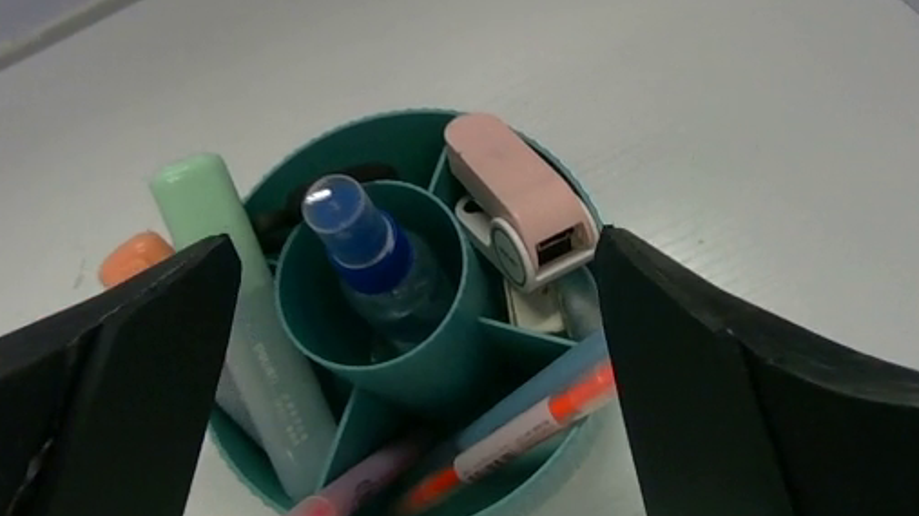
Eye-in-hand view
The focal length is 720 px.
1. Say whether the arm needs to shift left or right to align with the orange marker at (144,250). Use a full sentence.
To reach the orange marker at (144,250), the hand has to go left.
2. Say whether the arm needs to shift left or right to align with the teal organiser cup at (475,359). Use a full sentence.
To reach the teal organiser cup at (475,359), the hand has to go right.
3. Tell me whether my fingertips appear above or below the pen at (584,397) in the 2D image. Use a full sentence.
The fingertips appear above the pen at (584,397) in the 2D image.
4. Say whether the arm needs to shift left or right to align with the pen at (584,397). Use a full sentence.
To reach the pen at (584,397), the hand has to go right.
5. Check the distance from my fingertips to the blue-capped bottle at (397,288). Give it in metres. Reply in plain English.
Straight-line range from the fingertips to the blue-capped bottle at (397,288): 0.070 metres.
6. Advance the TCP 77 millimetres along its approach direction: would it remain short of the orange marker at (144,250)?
nope
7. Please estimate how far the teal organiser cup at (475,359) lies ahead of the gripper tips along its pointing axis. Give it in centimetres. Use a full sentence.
In the gripper's forward direction, the gap from the tips to the teal organiser cup at (475,359) measures 1.8 centimetres.
